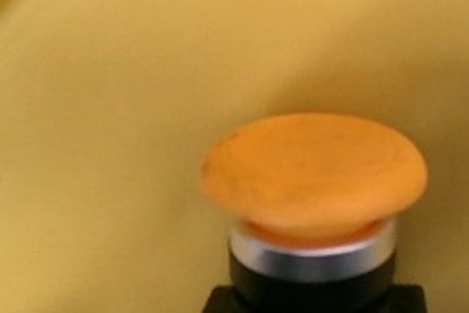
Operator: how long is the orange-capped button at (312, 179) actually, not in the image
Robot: Around 3.8 centimetres
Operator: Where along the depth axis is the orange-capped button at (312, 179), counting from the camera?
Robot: Around 12.4 centimetres
